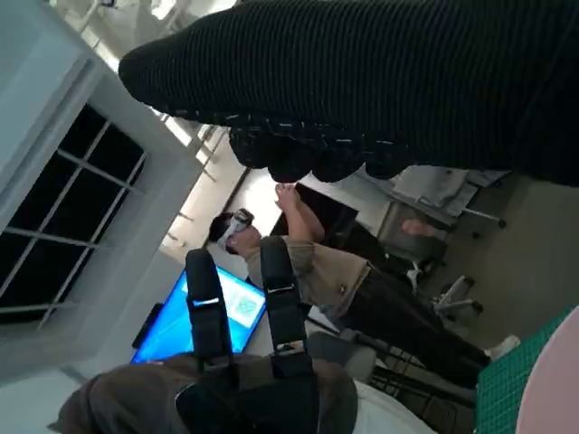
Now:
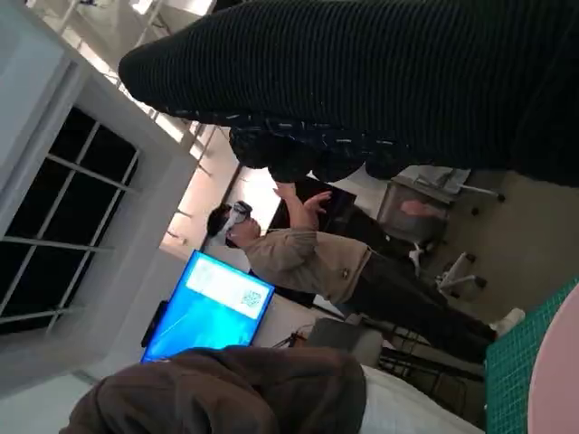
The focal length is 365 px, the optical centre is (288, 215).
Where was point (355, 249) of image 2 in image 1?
[353, 264]
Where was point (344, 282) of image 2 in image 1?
[340, 297]
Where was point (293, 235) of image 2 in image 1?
[291, 247]
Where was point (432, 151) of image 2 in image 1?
on the gripper
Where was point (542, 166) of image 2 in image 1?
on the gripper
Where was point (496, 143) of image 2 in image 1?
on the gripper
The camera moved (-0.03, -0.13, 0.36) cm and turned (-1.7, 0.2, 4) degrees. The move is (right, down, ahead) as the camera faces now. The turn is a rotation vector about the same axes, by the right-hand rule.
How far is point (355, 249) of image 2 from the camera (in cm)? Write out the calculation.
Same point in image 1: (353, 264)
Lens distortion: small
Without the rotation = (353, 264) rotated by (1.7, -0.2, -4) degrees = (354, 248)
Disparity in x = 354 - 355 = -1 px, too small to triangulate
Estimated depth: about 138.8 cm
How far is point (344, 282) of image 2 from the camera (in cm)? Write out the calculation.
Same point in image 1: (340, 297)
Lens distortion: small
Without the rotation = (340, 297) rotated by (1.7, -0.2, -4) degrees = (344, 282)
Disparity in x = 344 - 344 = 0 px, too small to triangulate
Estimated depth: about 132.6 cm
